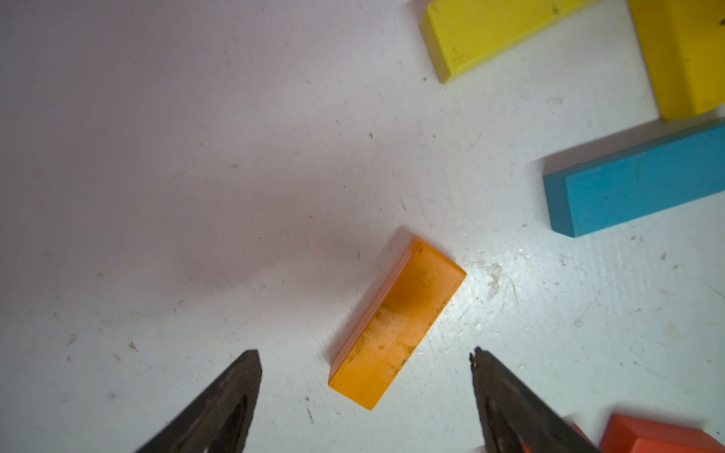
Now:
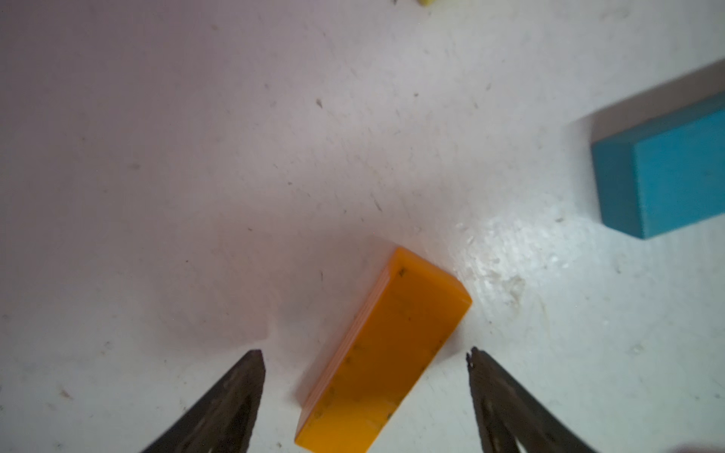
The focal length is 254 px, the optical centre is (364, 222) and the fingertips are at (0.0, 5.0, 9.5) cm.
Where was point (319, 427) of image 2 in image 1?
[349, 371]
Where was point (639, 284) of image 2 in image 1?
[577, 274]
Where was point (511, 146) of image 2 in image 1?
[493, 173]
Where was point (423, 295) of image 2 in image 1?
[433, 268]
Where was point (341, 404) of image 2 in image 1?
[368, 351]
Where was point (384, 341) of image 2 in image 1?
[404, 301]
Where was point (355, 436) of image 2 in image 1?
[376, 379]
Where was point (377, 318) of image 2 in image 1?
[401, 283]
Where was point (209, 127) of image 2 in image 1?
[293, 143]
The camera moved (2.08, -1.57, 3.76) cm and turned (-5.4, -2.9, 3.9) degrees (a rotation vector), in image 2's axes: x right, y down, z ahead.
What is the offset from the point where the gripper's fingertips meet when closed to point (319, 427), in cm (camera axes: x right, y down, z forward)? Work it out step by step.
Match in image 1: (349, 371)
Lens distortion: small
Corrected for the turn = (349, 371) rotated by (5.4, 2.9, -3.9) degrees = (371, 341)
Parallax in y = 341 - 427 = -86 px
Pixels from centre = 341 - 222 = 119 px
Depth = (focal length * move down - pixels from centre * move ahead) / parallax = (254 * (-1.57) - 119 * 3.76) / (-86) = (-398.78 - 447.44) / (-86) = -846.22 / (-86) = 9.8 cm
Right of the camera ~ -1.8 cm
Down from the camera ~ 7.5 cm
From the fingertips = (right, down, depth) - fingertips = (-1.8, 7.5, 9.8) - (0.0, 5.0, 9.5) = (-1.8, 2.5, 0.3) cm
If I closed now, would that point be between the fingertips? no
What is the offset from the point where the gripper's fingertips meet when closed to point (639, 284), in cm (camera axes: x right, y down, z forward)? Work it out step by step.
Match in image 1: (577, 274)
Lens distortion: small
Corrected for the turn = (577, 274) rotated by (5.4, 2.9, -3.9) degrees = (599, 236)
Parallax in y = 236 - 284 = -48 px
Pixels from centre = 236 - 222 = 14 px
Depth = (focal length * move down - pixels from centre * move ahead) / parallax = (254 * (-1.57) - 14 * 3.76) / (-48) = (-398.78 - 52.64) / (-48) = -451.42 / (-48) = 9.4 cm
Right of the camera = (x - centre x) * depth / focal length = (639 - 364) * 9.4 / 254 = 10.2 cm
Down from the camera = (y - centre y) * depth / focal length = (284 - 222) * 9.4 / 254 = 2.3 cm
From the fingertips = (right, down, depth) - fingertips = (10.2, 2.3, 9.4) - (0.0, 5.0, 9.5) = (10.2, -2.7, -0.1) cm
If I closed now, would that point be between the fingertips? no
